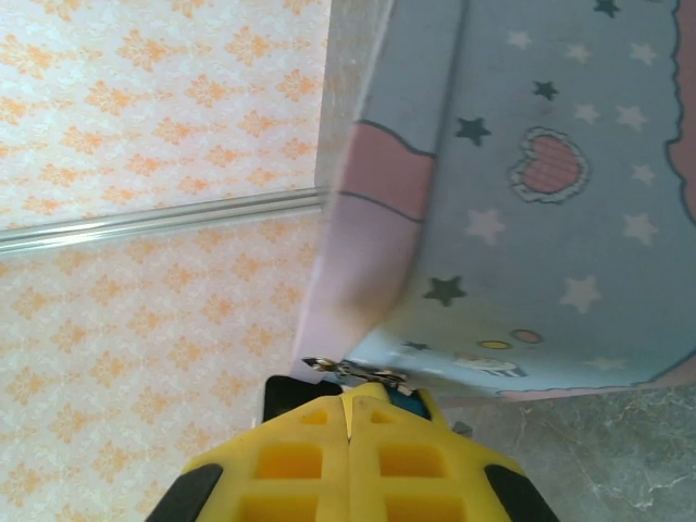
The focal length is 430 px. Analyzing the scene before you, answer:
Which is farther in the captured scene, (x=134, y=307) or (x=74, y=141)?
(x=134, y=307)

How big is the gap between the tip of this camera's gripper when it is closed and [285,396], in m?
0.12

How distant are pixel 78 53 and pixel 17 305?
1.551 feet

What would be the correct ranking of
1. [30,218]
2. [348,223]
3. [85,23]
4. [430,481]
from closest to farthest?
[430,481] → [348,223] → [85,23] → [30,218]

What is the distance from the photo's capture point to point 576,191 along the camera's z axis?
0.09 meters

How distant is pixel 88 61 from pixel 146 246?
0.37m

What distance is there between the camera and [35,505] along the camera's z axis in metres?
0.61

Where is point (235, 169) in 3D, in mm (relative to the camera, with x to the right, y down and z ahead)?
(-206, -156, 749)

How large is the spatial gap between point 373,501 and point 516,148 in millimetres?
71

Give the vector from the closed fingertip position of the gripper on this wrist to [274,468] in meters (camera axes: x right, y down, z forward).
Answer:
(-0.014, 0.002, -0.020)

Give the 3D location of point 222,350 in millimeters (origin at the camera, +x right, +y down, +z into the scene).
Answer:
(-226, 162, 737)

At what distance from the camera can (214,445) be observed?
675mm

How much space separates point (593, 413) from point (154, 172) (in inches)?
27.94

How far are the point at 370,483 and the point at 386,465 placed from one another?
1.4 cm

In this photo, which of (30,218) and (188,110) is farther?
(30,218)

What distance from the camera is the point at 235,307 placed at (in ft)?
2.53

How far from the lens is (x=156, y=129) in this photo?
62.2 centimetres

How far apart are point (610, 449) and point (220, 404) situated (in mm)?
637

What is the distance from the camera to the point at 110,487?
0.63m

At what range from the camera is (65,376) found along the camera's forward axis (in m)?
0.69

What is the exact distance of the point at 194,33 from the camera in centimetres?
49.8

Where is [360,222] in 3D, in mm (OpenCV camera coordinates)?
(2, -7, 83)

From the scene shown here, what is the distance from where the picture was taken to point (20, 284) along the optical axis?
738 mm

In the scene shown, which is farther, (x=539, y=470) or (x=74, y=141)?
(x=74, y=141)

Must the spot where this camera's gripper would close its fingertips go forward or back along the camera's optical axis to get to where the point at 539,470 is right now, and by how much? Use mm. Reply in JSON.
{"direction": "forward", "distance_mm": 142}

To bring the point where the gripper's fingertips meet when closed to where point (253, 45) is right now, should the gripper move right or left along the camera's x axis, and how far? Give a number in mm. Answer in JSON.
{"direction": "left", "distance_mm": 124}

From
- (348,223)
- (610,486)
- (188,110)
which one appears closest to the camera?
(348,223)
